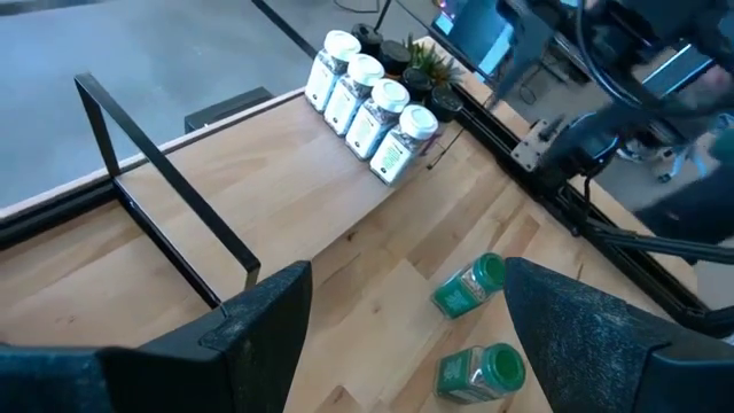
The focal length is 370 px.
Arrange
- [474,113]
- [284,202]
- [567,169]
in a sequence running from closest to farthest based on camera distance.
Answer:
[284,202]
[567,169]
[474,113]

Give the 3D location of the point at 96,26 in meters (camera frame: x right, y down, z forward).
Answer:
(-1.134, -0.762, 1.530)

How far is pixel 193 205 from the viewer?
251mm

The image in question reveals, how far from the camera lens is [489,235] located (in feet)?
1.960

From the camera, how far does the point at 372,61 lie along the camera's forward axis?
0.462 metres

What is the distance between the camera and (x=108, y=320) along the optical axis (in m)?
0.353

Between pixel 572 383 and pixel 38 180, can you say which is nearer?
pixel 572 383

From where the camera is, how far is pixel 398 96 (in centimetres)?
44.3

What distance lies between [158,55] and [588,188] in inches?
66.61

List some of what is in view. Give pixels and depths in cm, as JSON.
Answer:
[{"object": "shelf", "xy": [231, 172], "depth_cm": 43.2}]

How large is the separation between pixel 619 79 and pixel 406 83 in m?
0.248

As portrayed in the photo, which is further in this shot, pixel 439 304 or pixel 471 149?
pixel 471 149

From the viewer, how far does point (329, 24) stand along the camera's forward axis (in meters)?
2.149

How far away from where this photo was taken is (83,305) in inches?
13.81

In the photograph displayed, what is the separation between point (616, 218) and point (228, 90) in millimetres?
1512

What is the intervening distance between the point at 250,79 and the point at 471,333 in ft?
5.161

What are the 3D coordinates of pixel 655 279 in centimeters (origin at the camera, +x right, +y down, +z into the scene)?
(53.4, 13.0, 68.6)

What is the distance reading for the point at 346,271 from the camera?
1.551ft
